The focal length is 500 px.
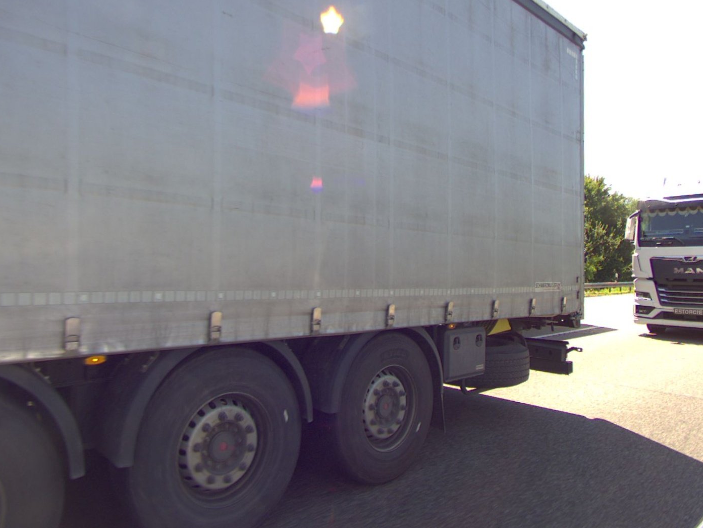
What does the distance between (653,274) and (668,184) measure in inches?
84.7

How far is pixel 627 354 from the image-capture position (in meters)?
9.16

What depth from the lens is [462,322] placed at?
445 centimetres

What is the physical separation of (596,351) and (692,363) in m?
1.52

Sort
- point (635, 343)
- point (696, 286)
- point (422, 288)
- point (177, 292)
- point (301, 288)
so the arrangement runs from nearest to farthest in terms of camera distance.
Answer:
1. point (177, 292)
2. point (301, 288)
3. point (422, 288)
4. point (635, 343)
5. point (696, 286)

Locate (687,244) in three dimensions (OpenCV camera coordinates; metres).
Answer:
(7.59, -0.42, 11.92)

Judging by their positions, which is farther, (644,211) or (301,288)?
(644,211)

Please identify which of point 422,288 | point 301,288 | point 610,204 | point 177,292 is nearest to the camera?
point 177,292

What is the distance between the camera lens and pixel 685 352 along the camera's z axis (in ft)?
31.4

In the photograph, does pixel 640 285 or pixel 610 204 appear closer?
pixel 640 285

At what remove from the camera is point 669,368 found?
7.98m

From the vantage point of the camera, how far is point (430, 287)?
354cm

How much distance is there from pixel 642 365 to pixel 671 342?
3422mm

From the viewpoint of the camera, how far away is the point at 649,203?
1264 cm

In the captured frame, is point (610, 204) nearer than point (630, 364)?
No

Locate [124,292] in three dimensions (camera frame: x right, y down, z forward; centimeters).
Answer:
(-97, 12, 207)

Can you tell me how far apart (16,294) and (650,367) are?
28.3 feet

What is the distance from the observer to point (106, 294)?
2.01 metres

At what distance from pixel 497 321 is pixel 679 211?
30.5 ft

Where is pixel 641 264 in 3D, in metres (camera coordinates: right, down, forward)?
(6.96, 0.00, 12.60)

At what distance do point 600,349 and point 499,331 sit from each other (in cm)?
547

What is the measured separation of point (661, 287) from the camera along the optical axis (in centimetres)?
1234

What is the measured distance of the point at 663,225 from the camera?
13.5m
